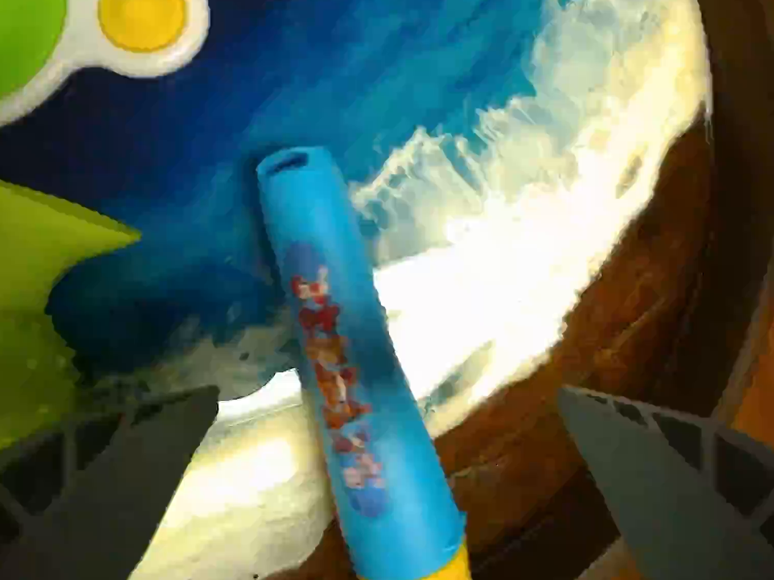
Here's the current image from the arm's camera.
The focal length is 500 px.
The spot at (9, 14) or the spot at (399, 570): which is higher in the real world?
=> the spot at (399, 570)
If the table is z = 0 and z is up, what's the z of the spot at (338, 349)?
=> about 2.4 centimetres
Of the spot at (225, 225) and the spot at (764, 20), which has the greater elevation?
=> the spot at (764, 20)
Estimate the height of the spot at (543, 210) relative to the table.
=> about 0.0 centimetres
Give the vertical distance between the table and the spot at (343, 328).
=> about 2.4 centimetres
